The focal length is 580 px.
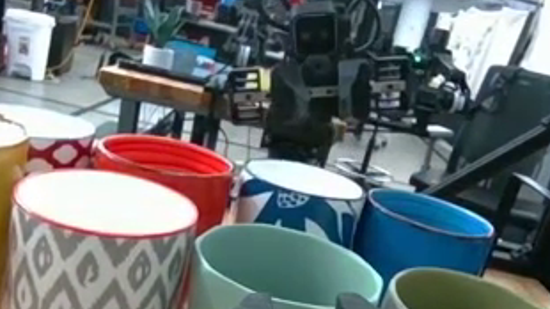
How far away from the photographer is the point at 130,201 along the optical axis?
0.271m

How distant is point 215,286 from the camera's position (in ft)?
0.768

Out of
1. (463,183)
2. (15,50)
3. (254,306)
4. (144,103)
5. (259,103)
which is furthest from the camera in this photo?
(15,50)

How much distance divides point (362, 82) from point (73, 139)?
0.322 meters

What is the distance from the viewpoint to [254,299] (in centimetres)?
9.7

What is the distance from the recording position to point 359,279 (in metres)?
0.279

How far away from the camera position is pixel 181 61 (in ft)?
7.223

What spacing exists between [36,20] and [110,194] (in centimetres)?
580.7

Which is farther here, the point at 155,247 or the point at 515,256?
the point at 515,256

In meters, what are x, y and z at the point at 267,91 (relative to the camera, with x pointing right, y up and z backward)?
(-0.009, 0.063, -0.600)

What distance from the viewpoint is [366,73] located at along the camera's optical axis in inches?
23.36

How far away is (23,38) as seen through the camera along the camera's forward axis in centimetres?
554.2

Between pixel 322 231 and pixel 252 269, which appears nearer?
pixel 252 269

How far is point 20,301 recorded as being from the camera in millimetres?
246

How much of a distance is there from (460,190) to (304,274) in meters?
0.519

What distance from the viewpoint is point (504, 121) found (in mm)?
2921

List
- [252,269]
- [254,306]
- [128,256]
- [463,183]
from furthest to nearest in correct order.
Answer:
[463,183], [252,269], [128,256], [254,306]

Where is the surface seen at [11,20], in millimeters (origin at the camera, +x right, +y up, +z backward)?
(-2490, 1254, -5501)

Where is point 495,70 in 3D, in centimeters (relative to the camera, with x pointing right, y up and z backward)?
(110.1, 41.2, -296.1)

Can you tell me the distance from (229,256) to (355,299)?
0.196 meters

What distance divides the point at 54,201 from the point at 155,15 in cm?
217.0

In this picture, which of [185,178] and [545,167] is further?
[545,167]

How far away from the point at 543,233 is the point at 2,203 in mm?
723
